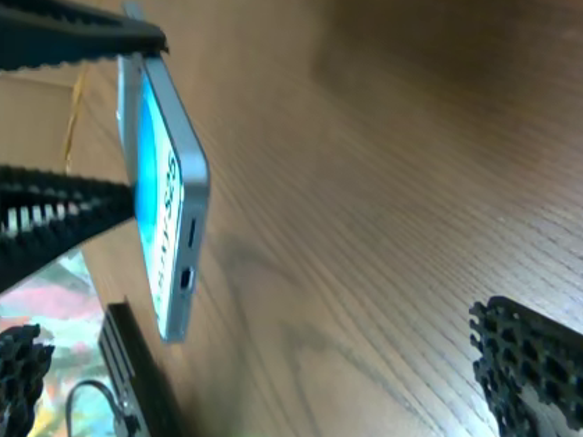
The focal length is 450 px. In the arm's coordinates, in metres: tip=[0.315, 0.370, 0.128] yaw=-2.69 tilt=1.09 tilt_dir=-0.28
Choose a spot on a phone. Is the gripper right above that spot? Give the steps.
Phone: at (167, 166)
Spot straight below the gripper: (531, 321)
Gap right in the image ~ -0.027 m
Gap up in the image ~ 0.045 m
Image right, in the arm's axes = (cos(yaw), sin(yaw)) = (cos(-2.69), sin(-2.69)) = (-0.900, -0.436)
Image up, in the arm's axes = (-sin(yaw), cos(yaw)) = (0.436, -0.900)
Move = gap right * image right + gap up * image up = -0.027 * (-0.900, -0.436) + 0.045 * (0.436, -0.900) = (0.044, -0.029) m
Goal = tip + move = (0.315, 0.370) + (0.044, -0.029) = (0.359, 0.341) m
Length of the move = sqrt(0.044**2 + (-0.029)**2) = 0.053 m
Lined up (within 0.02 m)? 0.053 >= 0.02, so no
